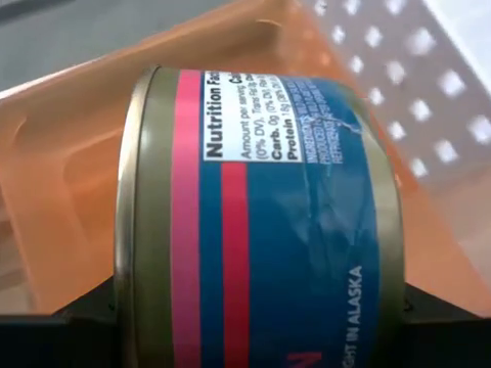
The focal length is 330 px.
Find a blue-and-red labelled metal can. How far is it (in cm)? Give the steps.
Position in the image: (260, 262)
Edges: (117, 217), (400, 217)
Apparent size = 400 - 117 = 283 px
Real size ≈ 4.5 cm
Distance = focal length · real size / apparent size = 330 · 4.5 / 283 = 5.2 cm
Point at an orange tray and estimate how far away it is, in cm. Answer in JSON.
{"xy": [55, 126], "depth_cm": 21.8}
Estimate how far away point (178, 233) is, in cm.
5.0
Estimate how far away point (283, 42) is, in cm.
21.7
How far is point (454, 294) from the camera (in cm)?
20.4
